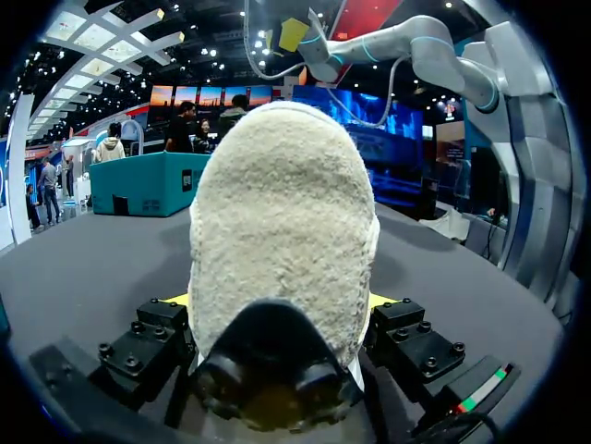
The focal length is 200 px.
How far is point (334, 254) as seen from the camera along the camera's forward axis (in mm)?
61

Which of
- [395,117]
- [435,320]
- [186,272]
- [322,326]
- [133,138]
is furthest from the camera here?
[133,138]

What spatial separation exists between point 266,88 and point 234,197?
5795 millimetres

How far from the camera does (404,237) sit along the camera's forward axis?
0.32 metres

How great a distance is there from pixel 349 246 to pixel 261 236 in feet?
0.10

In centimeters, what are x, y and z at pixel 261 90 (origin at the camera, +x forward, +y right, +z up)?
(449.6, -76.8, 363.3)

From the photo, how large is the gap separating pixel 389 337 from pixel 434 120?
586.2cm

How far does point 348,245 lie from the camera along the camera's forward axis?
63mm

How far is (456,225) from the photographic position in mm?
1391

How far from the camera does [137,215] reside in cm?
35.3

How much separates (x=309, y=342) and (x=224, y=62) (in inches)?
233.18

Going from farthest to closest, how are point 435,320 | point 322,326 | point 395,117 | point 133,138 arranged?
point 133,138 > point 395,117 > point 435,320 > point 322,326

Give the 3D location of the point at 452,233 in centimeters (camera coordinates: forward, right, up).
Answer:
(136.4, 152.7, -11.2)

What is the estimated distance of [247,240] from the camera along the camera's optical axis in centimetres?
6.1

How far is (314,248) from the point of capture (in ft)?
0.20

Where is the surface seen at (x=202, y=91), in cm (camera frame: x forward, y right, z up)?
(410.2, -238.4, 357.9)

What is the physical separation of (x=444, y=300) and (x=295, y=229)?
18.9 cm

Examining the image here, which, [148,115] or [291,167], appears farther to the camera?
[148,115]

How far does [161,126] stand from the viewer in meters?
3.98

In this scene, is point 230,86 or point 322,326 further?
point 230,86

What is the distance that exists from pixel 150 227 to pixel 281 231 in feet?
1.17

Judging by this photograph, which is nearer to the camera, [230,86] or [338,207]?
[338,207]

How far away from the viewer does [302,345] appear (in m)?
0.05
